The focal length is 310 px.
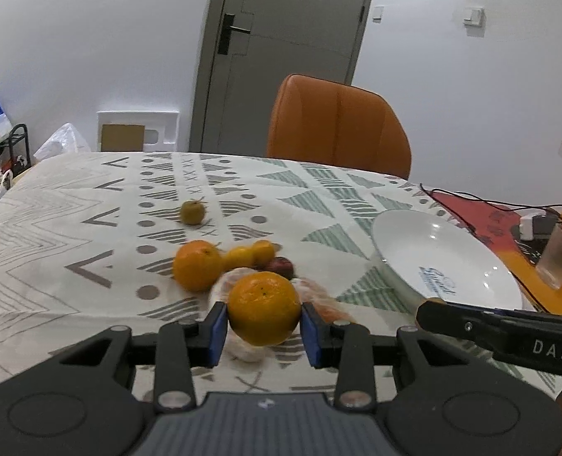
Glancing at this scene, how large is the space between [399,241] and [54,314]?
0.358 meters

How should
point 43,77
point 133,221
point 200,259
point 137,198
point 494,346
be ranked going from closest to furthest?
point 494,346 < point 200,259 < point 133,221 < point 137,198 < point 43,77

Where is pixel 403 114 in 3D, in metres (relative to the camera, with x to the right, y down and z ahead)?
(0.573, -0.528, 1.294)

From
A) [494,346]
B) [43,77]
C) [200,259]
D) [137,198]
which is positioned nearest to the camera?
[494,346]

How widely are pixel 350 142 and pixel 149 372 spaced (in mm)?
818

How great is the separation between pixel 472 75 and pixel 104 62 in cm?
167.4

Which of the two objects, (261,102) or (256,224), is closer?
(256,224)

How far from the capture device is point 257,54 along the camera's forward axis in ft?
4.781

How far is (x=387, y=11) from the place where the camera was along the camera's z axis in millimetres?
1284

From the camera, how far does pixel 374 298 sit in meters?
0.276

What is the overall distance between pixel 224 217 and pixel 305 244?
9.3 cm

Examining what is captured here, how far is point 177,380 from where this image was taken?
6.4cm

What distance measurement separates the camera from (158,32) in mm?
1245

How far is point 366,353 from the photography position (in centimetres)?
8.1

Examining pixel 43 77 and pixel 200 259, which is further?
pixel 43 77

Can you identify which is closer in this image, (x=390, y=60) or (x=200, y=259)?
(x=200, y=259)

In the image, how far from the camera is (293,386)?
0.184 meters

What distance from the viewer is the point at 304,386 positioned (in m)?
0.185

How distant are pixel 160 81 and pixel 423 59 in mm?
1284

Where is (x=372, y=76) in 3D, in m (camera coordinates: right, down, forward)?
(0.503, -0.820, 1.486)

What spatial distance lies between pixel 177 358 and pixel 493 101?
1172 millimetres

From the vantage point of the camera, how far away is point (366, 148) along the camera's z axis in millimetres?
868

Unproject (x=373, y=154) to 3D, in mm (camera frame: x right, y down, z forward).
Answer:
(277, -218, 876)
